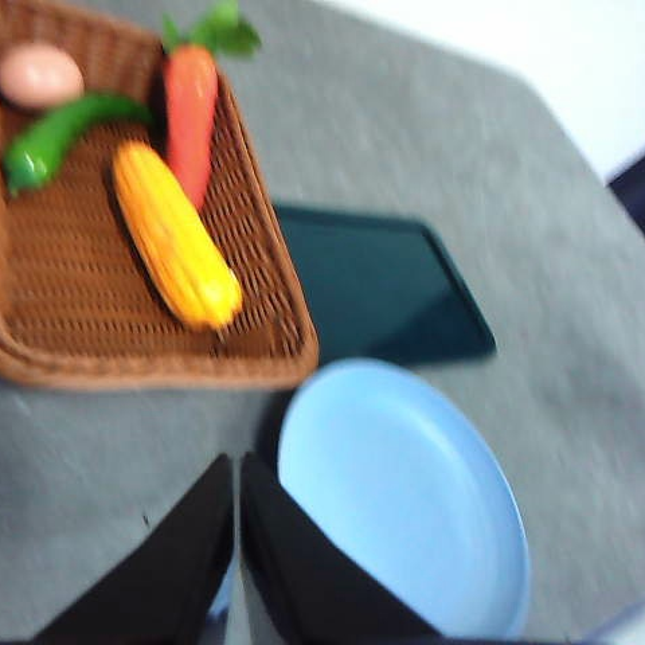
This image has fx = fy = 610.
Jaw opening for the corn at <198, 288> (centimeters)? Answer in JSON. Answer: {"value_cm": 4.2}
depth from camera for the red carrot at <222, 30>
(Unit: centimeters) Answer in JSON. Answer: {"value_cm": 44.1}
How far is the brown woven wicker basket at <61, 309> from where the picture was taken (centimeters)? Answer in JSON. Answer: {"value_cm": 35.4}
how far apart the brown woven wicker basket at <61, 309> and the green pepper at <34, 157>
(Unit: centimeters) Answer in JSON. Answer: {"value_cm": 9.3}
